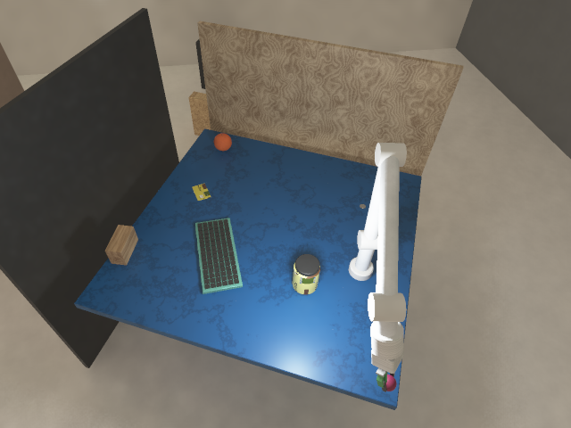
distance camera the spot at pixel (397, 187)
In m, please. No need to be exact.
1.0 m
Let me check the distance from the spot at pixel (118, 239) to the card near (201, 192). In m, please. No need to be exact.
0.4 m
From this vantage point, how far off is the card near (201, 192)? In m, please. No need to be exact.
1.6 m
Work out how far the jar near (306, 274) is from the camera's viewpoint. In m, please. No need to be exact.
1.2 m
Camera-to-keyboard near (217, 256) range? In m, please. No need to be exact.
1.4 m
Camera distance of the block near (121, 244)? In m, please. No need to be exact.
1.3 m
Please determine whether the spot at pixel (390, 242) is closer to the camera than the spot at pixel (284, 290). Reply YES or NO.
YES
